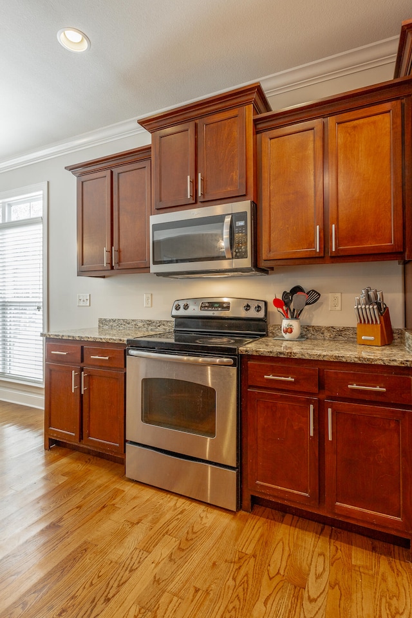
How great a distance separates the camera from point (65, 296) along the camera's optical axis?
342cm

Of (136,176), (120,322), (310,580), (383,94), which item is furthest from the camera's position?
(120,322)

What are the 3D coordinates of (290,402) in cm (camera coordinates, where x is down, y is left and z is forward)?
(49, -44, 169)

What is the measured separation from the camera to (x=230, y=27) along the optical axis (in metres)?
1.94

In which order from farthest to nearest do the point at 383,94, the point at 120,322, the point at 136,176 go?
the point at 120,322 → the point at 136,176 → the point at 383,94

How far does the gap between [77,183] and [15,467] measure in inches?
90.1

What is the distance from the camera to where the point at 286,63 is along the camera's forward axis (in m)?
2.23

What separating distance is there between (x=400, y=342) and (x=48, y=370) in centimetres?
250

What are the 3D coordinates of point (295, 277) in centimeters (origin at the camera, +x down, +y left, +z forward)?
(-22, -62, 229)

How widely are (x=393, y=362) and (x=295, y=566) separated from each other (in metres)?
1.00

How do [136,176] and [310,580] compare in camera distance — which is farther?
[136,176]

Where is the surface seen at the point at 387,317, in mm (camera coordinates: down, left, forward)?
(46, -1036, 1870)

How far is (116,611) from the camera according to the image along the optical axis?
122 centimetres

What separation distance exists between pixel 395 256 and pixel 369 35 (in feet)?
4.59

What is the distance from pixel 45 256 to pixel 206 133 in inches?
89.3

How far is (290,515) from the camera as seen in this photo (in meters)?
1.79

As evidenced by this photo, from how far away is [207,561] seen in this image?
57.8 inches

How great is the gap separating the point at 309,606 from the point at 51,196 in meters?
3.83

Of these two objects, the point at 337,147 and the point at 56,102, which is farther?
the point at 56,102

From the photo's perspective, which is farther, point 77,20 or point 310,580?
point 77,20

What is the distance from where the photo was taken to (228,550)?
5.03ft

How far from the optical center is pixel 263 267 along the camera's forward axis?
2.14m

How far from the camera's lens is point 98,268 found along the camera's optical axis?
274 centimetres
